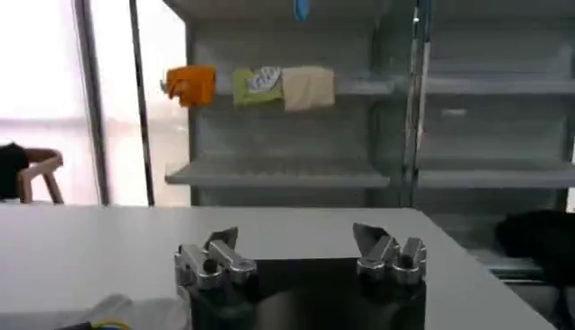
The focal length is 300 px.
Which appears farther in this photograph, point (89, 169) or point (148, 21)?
point (89, 169)

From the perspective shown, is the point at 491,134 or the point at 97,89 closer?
the point at 491,134

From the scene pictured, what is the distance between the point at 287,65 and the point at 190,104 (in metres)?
0.577

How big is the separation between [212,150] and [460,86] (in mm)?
1164

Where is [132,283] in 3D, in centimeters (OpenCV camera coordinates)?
(-20.6, 14.7, 38.3)

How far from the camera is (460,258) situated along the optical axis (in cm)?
44.4

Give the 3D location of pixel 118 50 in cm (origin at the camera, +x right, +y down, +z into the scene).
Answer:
(-101.3, -70.4, 172.7)

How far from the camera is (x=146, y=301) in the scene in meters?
0.346

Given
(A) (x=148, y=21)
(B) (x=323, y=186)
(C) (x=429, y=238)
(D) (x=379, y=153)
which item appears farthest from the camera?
(A) (x=148, y=21)

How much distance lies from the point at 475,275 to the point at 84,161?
218.0cm

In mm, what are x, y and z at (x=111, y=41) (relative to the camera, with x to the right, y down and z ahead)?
(-1046, -754, 1720)

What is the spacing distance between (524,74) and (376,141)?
0.811 meters

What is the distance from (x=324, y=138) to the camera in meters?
1.532

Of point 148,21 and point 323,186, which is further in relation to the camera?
point 148,21

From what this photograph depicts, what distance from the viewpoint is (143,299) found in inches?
13.86

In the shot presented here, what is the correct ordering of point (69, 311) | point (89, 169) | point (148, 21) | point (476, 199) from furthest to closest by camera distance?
point (89, 169) > point (148, 21) > point (476, 199) > point (69, 311)

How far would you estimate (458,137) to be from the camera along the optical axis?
150.2 centimetres

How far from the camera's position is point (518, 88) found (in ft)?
3.709

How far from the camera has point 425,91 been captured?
3.285 ft

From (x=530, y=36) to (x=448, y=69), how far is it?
39.5 centimetres

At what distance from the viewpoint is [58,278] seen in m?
0.395

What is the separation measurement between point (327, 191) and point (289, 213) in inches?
36.82

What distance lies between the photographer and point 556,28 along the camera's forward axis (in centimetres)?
140.7
